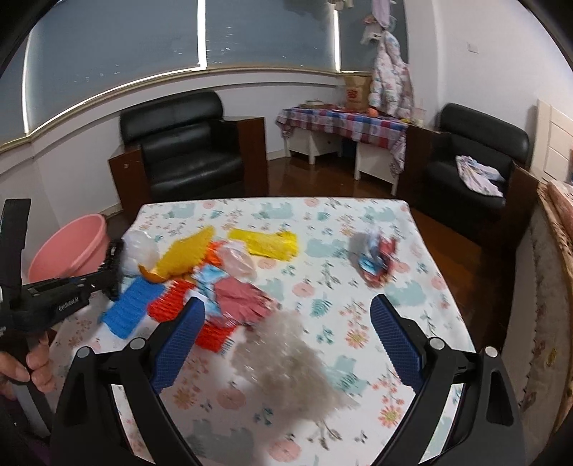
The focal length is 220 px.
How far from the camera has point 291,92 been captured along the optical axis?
1.914 metres

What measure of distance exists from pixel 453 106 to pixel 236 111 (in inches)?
73.86

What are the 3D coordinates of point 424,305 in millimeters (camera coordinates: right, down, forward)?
(153, 78, 203)

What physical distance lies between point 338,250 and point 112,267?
0.288m

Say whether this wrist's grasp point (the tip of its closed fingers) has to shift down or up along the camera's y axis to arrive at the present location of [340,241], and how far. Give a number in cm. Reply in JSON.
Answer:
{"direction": "up", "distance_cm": 2.9}

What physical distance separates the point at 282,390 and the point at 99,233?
0.378m

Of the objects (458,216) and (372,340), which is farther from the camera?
(458,216)

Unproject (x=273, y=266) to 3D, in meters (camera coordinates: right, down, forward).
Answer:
(-0.018, 0.037, 0.271)

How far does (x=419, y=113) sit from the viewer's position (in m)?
1.048

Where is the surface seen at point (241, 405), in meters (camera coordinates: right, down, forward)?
(-0.037, 0.136, 0.136)

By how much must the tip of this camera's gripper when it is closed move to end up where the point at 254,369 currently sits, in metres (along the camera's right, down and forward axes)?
(-0.026, 0.065, 0.016)

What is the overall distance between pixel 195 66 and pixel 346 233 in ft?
6.099

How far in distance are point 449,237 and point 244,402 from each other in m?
1.352

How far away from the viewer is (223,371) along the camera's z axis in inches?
6.36

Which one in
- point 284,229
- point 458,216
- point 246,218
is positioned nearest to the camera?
point 284,229

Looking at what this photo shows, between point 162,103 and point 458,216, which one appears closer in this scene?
point 458,216

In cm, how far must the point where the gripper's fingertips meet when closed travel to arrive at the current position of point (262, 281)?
12.6

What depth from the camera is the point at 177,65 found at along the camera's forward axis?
1.170 metres

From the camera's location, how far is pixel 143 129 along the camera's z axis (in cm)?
115.8

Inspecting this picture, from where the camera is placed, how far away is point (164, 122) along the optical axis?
1231 mm

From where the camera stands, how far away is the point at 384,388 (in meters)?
0.140

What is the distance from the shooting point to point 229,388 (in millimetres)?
149

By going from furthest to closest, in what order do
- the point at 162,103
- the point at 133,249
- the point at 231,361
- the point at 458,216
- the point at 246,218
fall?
the point at 162,103, the point at 458,216, the point at 246,218, the point at 133,249, the point at 231,361

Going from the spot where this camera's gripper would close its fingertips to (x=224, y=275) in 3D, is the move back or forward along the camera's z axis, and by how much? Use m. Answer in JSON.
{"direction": "forward", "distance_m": 0.054}

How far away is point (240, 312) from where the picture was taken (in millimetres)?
178

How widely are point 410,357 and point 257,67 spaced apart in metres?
2.161

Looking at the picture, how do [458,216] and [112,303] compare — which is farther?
[458,216]
